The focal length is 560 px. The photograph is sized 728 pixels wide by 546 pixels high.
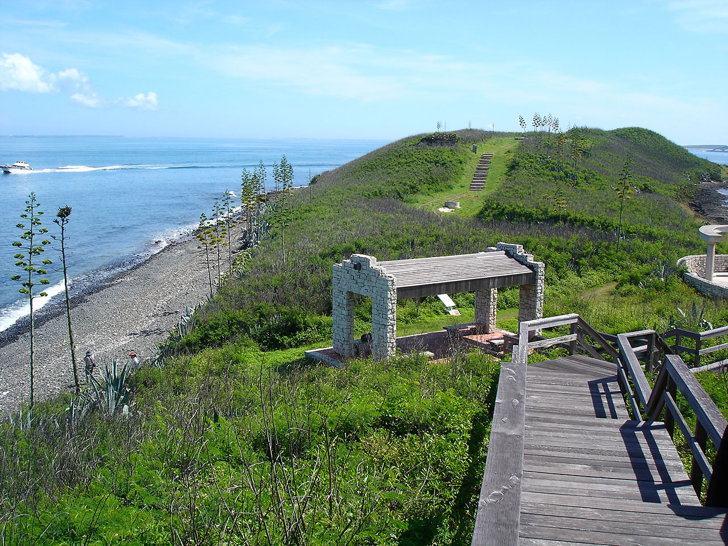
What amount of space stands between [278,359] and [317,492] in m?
11.8

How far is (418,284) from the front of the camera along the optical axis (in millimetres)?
15266

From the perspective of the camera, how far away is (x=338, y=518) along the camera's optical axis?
502 centimetres

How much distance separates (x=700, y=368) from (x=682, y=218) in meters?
29.5

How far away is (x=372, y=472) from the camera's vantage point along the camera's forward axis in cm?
667

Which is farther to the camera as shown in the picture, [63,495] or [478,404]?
[478,404]

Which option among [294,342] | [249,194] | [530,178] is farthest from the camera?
[530,178]

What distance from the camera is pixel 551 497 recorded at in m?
4.53

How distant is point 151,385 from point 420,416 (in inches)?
363

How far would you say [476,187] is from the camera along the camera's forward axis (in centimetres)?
4334

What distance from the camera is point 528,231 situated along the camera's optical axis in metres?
30.0

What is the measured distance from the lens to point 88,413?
37.1ft

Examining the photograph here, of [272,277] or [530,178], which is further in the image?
[530,178]

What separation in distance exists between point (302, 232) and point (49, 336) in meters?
13.7

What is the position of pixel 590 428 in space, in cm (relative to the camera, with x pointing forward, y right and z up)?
(593, 242, -166)

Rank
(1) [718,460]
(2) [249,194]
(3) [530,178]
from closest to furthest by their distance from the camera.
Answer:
(1) [718,460] → (2) [249,194] → (3) [530,178]

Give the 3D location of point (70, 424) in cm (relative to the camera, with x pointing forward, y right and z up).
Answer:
(997, -526, -272)

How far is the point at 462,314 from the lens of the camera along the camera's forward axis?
21.5 m

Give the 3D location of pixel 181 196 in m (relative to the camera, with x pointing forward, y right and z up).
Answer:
(77.00, -25.31, 10.59)

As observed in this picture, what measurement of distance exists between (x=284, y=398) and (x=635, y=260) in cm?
2149

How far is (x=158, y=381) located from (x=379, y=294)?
20.4ft

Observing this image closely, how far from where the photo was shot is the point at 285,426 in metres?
7.54

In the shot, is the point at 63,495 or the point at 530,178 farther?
the point at 530,178
